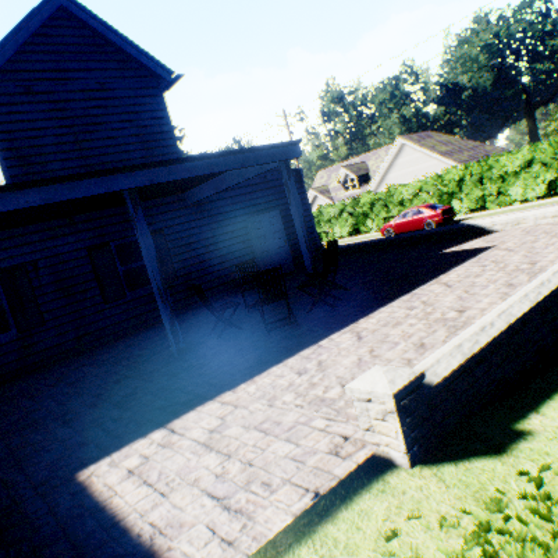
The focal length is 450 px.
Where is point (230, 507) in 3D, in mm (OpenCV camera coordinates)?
(-362, 1668, 3218)

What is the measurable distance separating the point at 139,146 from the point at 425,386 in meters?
11.7

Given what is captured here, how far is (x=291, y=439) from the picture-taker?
400cm

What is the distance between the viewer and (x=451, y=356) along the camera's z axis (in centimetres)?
415

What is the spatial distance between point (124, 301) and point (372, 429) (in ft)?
33.1

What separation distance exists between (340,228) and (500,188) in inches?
526

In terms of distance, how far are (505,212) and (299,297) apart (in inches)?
854

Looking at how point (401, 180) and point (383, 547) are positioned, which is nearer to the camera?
point (383, 547)

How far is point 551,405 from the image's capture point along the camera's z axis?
415 cm

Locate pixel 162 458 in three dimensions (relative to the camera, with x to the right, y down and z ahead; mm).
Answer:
(-1142, 1746, 4222)

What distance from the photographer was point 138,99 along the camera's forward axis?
1305cm

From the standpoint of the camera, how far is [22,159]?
10.8 meters

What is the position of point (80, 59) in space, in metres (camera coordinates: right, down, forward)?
(-5.55, -6.12, 11.97)

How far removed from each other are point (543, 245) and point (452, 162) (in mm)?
35321

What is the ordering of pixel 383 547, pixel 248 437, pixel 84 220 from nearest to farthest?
pixel 383 547 → pixel 248 437 → pixel 84 220

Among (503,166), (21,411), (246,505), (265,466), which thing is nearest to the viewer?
(246,505)

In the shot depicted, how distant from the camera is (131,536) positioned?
3136 mm

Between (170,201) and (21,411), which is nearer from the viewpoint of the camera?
(21,411)

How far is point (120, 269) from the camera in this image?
12.3m

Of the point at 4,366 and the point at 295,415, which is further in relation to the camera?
the point at 4,366

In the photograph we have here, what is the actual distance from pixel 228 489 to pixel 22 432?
4196mm

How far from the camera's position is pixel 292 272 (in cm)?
1564

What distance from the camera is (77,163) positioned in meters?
11.7
